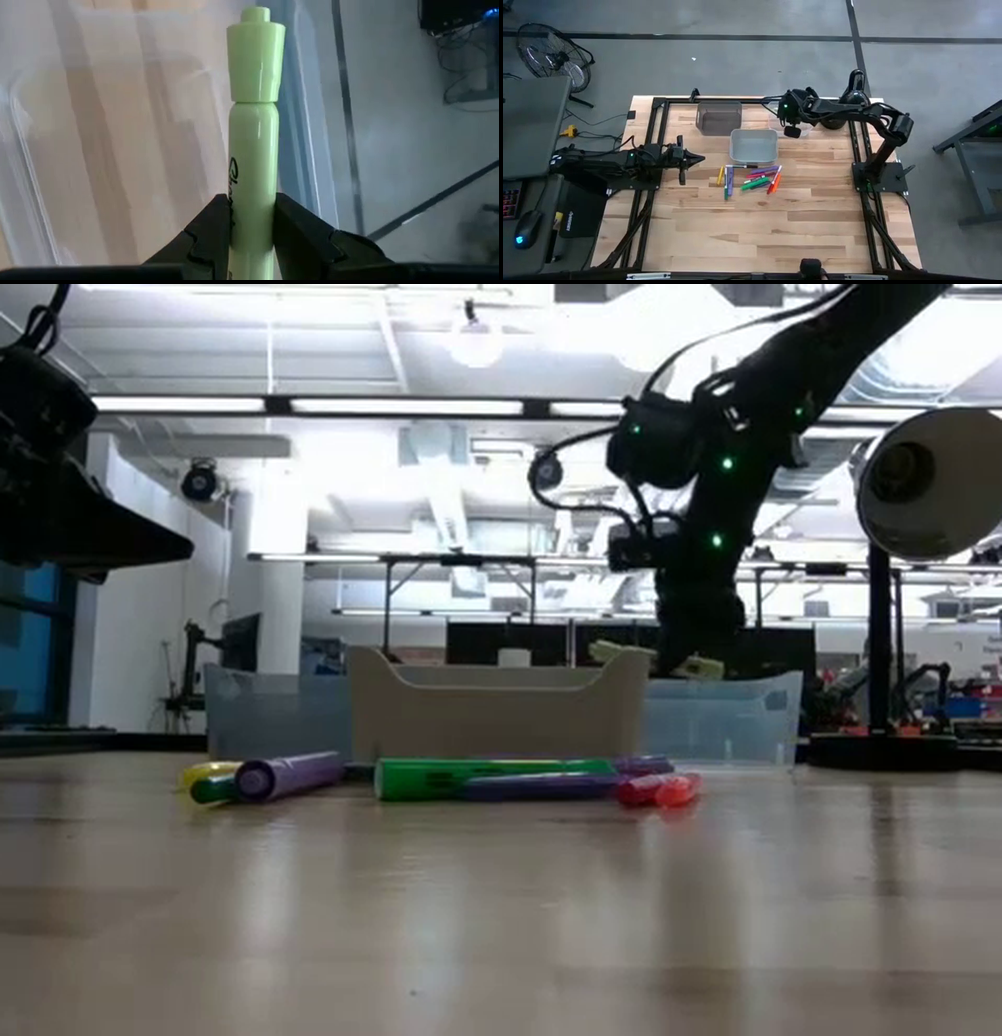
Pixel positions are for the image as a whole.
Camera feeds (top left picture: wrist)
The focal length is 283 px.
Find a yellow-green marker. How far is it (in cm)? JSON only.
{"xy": [252, 130], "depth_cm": 8.4}
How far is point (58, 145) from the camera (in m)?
0.148
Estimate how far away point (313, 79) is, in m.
0.237
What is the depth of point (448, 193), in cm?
200.6
